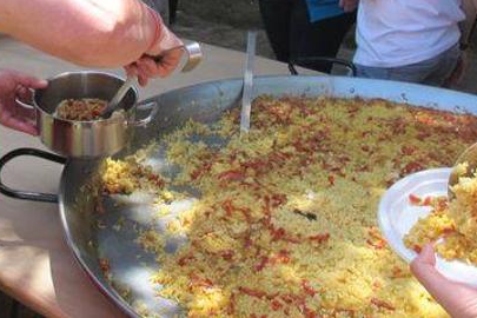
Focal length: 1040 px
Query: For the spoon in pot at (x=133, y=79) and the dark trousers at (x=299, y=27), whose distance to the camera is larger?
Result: the dark trousers
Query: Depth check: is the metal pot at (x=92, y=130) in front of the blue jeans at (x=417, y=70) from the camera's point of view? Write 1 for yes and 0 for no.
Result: 1
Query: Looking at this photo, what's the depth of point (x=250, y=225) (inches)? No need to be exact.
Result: 86 in
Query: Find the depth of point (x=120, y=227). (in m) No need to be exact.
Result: 2.16 m
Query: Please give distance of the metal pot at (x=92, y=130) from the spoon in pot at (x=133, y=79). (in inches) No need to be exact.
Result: 5 in
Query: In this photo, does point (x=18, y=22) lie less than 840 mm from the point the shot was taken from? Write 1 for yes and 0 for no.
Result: 0
